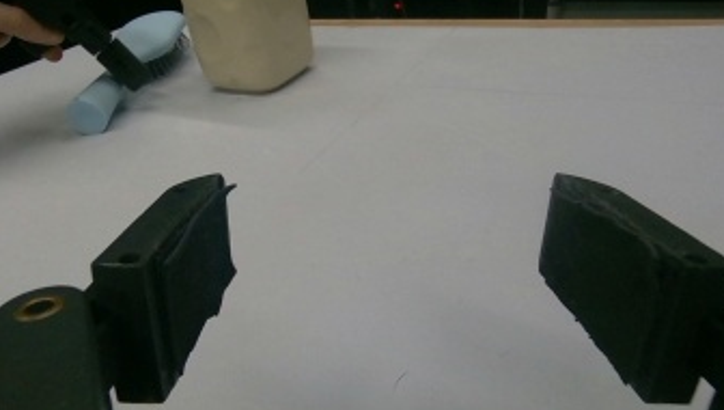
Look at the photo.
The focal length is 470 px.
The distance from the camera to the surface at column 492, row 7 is 1636 millimetres.
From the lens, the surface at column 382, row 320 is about 177 millimetres away.
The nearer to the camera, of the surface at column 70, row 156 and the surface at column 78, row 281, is the surface at column 78, row 281.
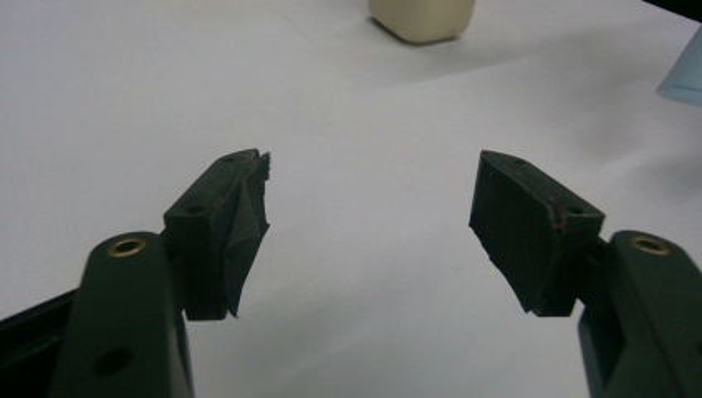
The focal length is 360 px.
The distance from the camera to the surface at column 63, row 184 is 176 millimetres.
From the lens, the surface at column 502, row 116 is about 268 millimetres away.
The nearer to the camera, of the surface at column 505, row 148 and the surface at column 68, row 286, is the surface at column 68, row 286.
